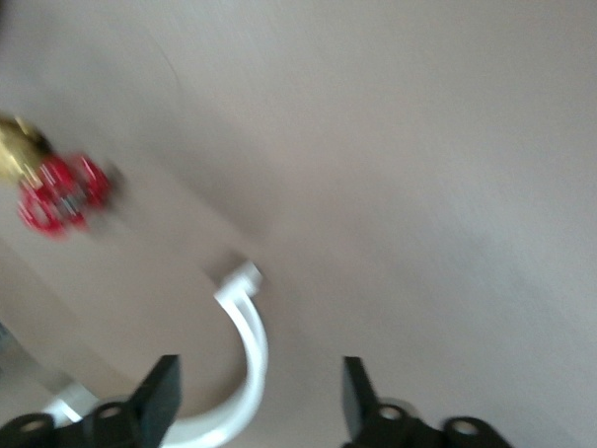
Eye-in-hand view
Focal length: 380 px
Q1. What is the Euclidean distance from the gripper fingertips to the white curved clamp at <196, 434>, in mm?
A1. About 154 millimetres.

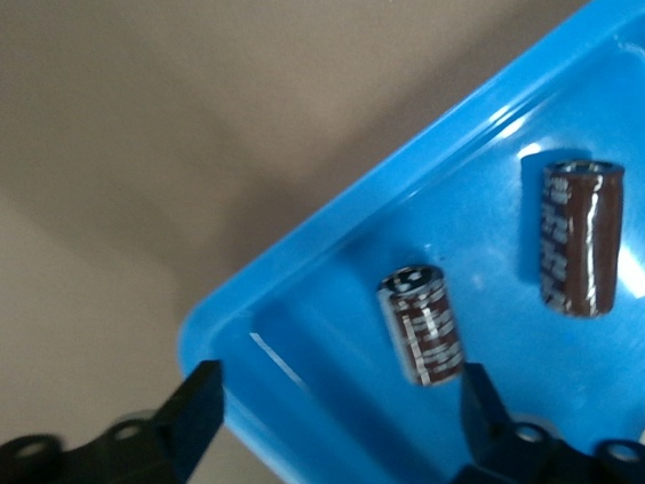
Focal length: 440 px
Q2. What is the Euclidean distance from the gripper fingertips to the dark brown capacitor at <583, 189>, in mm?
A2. About 118 millimetres.

